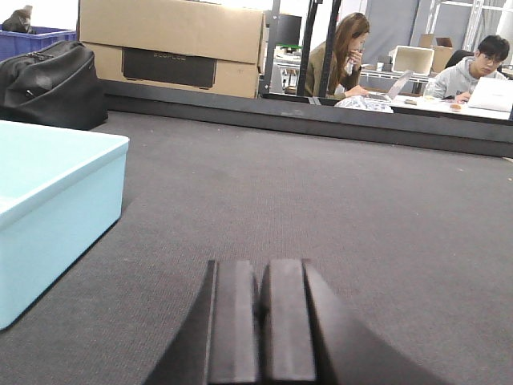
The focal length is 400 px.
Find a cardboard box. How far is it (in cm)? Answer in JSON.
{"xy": [193, 46], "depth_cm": 103.6}
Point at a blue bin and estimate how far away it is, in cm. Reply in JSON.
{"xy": [14, 43], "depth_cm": 163.3}
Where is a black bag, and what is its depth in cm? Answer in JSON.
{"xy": [50, 87], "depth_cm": 76.9}
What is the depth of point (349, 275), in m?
0.440
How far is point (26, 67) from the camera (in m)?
0.736
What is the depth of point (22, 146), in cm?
48.9
